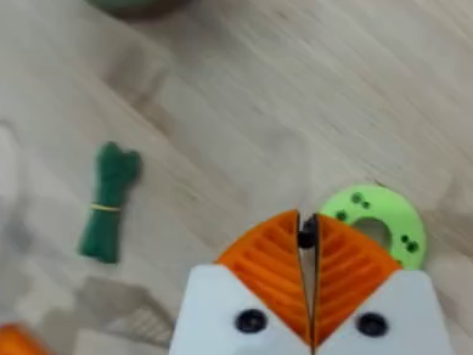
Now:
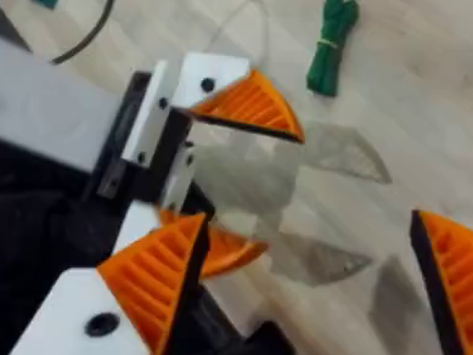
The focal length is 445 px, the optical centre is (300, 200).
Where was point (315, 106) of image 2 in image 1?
[93, 268]
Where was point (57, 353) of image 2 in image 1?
on the gripper
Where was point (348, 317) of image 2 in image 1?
out of view
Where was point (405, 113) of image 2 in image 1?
hidden
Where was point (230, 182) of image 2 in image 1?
out of view
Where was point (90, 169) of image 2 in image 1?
out of view
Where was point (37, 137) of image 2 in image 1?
out of view
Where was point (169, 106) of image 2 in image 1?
out of view
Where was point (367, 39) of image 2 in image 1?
[153, 198]
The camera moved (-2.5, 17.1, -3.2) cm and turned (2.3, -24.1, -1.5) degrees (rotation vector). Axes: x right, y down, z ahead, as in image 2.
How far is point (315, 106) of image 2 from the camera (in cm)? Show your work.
Same point in image 1: (93, 268)
Lens distortion: small
With the camera's turn undone = (93, 268) rotated by (-2.3, 24.1, 1.5) degrees = (291, 277)
Shift in y = 277 − 106 = 171 px
Pixels from centre = 277 − 200 = 77 px
Depth = (focal length × move down − pixels from centre × move ahead) ÷ shift = (445 × 17.1 − 77 × (-3.2)) ÷ 171 = (7609.5 − (-246.4)) ÷ 171 = 7855.9 ÷ 171 = 45.9 cm
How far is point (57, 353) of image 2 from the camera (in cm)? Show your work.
Same point in image 1: it moves with the camera, so can't triangulate
Depth by eye ≈ 13.0 cm
